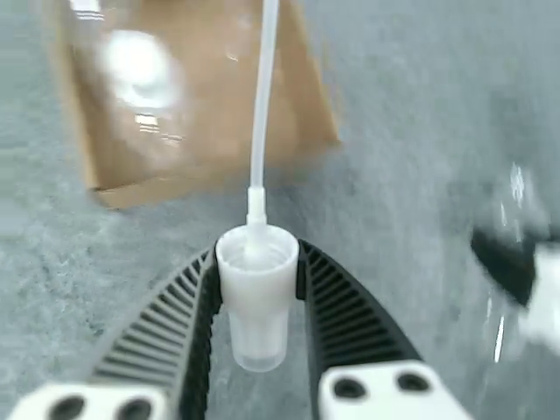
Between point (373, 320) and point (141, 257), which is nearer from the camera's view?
point (373, 320)

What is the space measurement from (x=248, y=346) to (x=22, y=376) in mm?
182

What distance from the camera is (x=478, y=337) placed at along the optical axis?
279 mm

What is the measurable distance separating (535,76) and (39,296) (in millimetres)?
387

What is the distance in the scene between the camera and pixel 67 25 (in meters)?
0.270

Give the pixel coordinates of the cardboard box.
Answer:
(188, 105)

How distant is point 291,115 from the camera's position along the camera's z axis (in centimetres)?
28.1

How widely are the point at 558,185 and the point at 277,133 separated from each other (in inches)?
8.58

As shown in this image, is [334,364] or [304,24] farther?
[304,24]

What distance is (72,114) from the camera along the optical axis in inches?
10.28

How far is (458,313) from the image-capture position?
27.9 cm

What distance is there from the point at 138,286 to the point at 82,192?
71 millimetres

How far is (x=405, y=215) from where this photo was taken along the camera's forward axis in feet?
0.926

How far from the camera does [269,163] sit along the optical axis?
0.273 metres

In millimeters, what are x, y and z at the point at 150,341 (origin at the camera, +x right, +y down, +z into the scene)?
(-29, 29, 88)

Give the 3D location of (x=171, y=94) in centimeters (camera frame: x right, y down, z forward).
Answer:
(-7.5, -8.1, 27.3)

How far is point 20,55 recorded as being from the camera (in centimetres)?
26.7

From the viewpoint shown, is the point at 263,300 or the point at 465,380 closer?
the point at 263,300

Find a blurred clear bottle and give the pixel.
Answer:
(516, 210)
